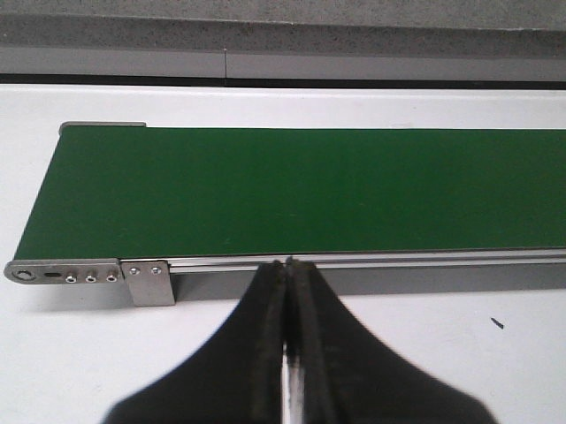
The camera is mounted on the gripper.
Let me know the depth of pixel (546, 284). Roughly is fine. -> 419 millimeters
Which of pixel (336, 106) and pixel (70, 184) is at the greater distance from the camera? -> pixel (336, 106)
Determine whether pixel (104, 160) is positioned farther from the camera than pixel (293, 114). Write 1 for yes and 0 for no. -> 0
